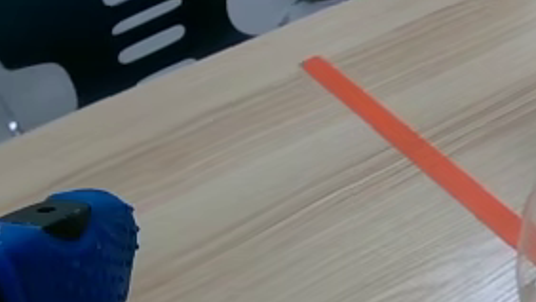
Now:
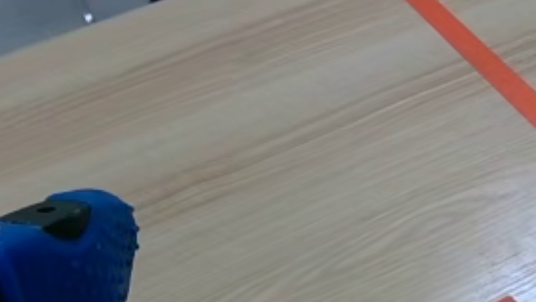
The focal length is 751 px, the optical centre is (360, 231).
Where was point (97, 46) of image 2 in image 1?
[23, 158]
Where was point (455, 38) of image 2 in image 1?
[382, 126]
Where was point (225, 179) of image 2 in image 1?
[158, 290]
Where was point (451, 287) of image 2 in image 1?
out of view
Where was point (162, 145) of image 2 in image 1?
hidden
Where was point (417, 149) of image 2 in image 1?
[353, 242]
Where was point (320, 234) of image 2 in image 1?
out of view
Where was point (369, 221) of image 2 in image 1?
out of view
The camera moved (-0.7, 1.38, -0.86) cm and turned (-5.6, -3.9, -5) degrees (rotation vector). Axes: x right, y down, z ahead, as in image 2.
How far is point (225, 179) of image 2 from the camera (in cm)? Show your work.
Same point in image 1: (158, 290)
Lens distortion: small
Without the rotation = (158, 290) rotated by (5.6, 3.9, 5) degrees = (211, 201)
Disparity in y = 201 - 179 = 22 px
Pixels from centre = 201 - 231 = -30 px
Depth = (focal length × move down - pixels from centre × move ahead) / disparity = (751 × 1.38 - (-30) × (-0.86)) / 22 = (1036.38 - 25.8) / 22 = 1010.58 / 22 = 45.9 cm
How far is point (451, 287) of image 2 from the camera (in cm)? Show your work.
Same point in image 1: out of view, so can't triangulate
Depth ≈ 38.3 cm
